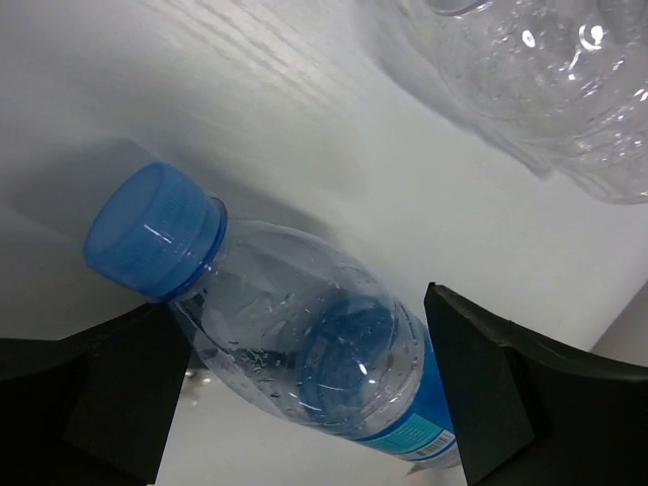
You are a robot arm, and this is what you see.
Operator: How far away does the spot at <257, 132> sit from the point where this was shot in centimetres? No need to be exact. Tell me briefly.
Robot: Roughly 13 cm.
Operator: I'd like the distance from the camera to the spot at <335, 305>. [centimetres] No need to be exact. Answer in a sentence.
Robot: I'd say 12 cm.
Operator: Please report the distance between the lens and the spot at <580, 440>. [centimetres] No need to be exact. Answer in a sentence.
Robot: It's roughly 6 cm from the lens.
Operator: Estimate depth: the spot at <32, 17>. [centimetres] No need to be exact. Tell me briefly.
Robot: Depth: 9 cm.
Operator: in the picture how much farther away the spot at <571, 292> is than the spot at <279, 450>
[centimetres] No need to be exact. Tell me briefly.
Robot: About 17 cm.
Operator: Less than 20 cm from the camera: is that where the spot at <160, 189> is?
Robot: Yep
